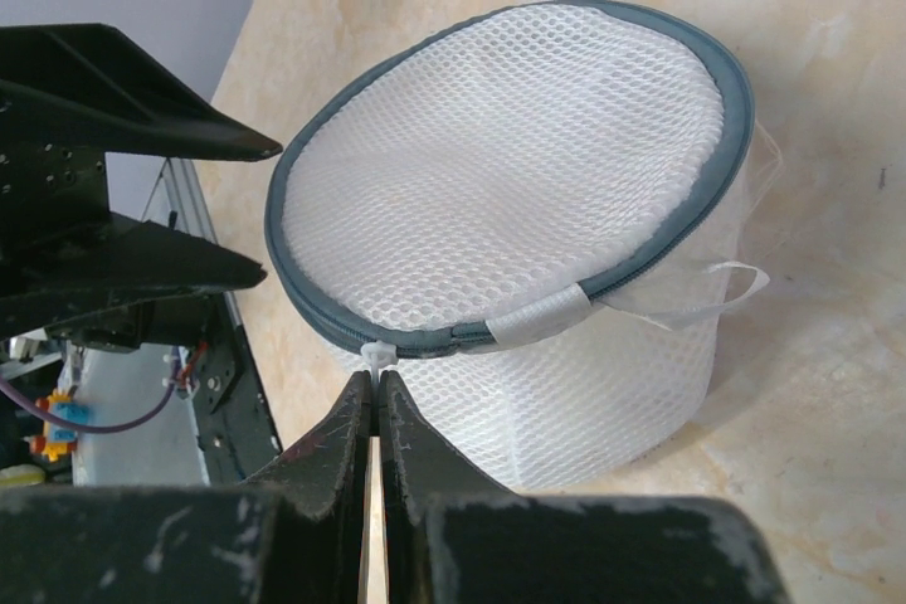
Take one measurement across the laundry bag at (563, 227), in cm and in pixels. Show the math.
Actual span ~ 17.3 cm
Opposite edges: (368, 72), (714, 346)
Span in the image = sqrt((714 - 368)**2 + (346 - 72)**2) = 441 px
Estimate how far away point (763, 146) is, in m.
0.200
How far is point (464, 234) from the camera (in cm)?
16.4
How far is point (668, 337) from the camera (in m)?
0.181
